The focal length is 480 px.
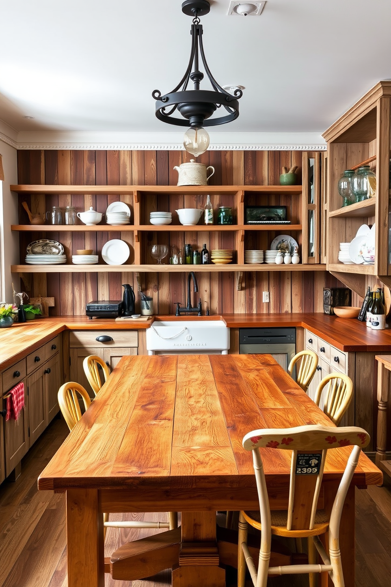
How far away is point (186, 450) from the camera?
159 centimetres

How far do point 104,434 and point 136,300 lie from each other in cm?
293

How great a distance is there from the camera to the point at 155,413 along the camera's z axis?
1.97 m

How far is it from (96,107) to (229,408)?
271 cm

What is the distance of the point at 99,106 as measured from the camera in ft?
12.0

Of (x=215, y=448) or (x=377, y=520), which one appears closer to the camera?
(x=215, y=448)

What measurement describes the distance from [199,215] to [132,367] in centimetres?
200

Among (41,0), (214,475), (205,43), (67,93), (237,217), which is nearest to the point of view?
(214,475)

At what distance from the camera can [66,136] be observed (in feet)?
14.6

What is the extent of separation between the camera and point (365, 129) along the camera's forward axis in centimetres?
368

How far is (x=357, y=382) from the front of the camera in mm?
3076

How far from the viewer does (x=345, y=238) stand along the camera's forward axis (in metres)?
4.18

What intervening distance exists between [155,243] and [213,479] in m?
3.42

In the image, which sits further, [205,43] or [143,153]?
[143,153]

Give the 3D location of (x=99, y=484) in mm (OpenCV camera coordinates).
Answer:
(-284, 566, 1411)

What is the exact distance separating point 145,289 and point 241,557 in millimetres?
3122

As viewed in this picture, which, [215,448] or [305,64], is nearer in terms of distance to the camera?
[215,448]

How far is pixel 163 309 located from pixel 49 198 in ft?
5.02

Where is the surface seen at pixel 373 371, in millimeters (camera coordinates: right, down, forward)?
(1149, 506, 3074)

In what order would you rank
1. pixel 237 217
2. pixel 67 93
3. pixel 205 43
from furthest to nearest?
pixel 237 217 > pixel 67 93 > pixel 205 43

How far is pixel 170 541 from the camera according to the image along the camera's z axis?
77.4 inches

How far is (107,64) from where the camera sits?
286cm

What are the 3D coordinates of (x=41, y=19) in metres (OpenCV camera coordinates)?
(-0.75, -1.33, 2.31)
